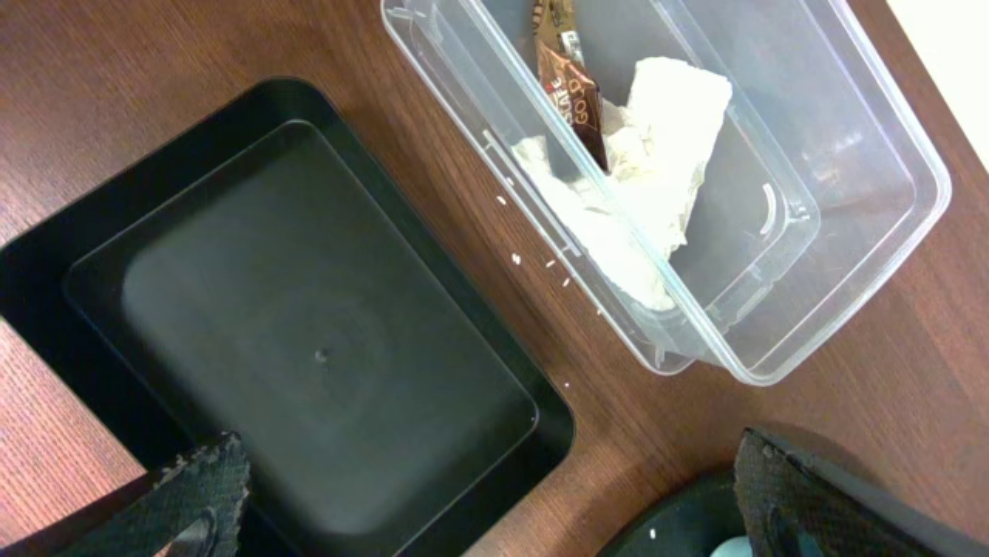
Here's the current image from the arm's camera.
**How far to the left or right of where the gripper is pointing is the shallow black tray at pixel (x=238, y=296)?**
Left 6.0 inches.

**Is the gripper going to be short of the shallow black tray at pixel (x=238, y=296) even after moving 10 inches in the direction it points? Reply YES or NO.**
NO.

